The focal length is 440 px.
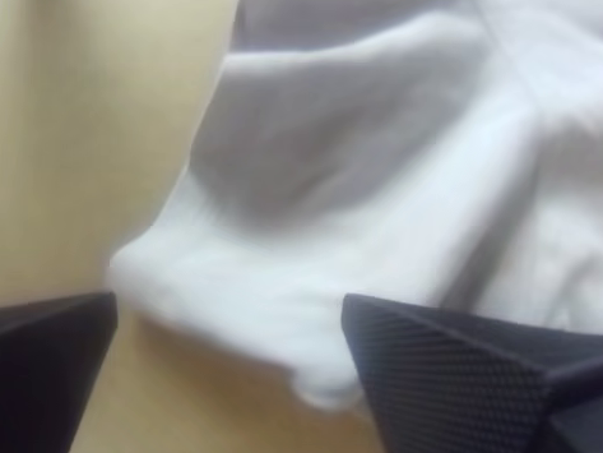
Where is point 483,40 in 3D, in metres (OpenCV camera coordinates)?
(0.070, -0.066, 0.141)

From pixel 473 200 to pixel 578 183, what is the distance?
58 millimetres

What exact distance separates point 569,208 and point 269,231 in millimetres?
111

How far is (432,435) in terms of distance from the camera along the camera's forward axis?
2.90 inches

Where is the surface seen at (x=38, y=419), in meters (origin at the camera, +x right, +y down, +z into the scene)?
(-0.048, 0.038, 0.067)

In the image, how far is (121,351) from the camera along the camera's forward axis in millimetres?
154

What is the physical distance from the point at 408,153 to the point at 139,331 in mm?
114

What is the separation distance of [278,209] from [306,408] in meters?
0.08

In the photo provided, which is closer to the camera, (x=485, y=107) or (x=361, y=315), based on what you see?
(x=361, y=315)

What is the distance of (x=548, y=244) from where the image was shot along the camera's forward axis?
0.459ft

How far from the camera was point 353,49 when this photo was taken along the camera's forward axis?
0.399 ft

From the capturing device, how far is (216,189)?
126 millimetres

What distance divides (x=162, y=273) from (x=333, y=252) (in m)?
0.05

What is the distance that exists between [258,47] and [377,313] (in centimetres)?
8.1

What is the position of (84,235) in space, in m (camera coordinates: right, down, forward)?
(-0.081, 0.004, 0.151)

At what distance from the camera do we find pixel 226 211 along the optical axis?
127 mm

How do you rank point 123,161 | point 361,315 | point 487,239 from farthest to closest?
point 123,161
point 487,239
point 361,315

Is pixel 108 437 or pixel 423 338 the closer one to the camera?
pixel 423 338

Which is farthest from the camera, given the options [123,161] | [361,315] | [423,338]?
[123,161]

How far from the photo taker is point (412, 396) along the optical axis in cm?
8.2

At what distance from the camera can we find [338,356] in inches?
4.79

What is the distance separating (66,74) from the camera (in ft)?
0.48

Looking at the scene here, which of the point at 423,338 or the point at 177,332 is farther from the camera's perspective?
the point at 177,332
